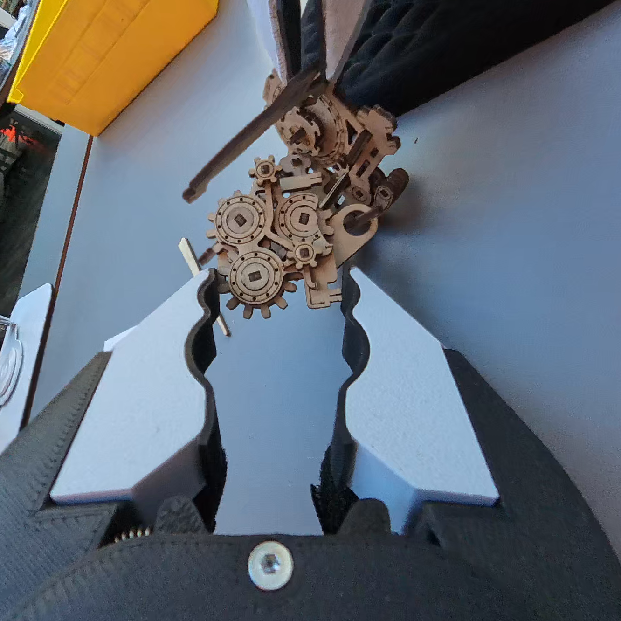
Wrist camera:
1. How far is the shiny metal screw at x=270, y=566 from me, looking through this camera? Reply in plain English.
Somewhere near 5.3 cm.
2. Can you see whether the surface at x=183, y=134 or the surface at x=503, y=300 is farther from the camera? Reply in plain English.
The surface at x=183, y=134 is further.
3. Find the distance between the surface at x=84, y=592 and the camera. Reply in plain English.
The depth is 4.6 cm.
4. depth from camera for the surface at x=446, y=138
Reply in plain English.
That's 16.8 cm.
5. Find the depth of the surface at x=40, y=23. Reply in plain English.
The surface at x=40, y=23 sits about 46.7 cm away.
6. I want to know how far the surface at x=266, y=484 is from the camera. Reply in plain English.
18.1 cm or so.
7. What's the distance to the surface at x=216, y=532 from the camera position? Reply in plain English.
It's roughly 19.2 cm from the lens.
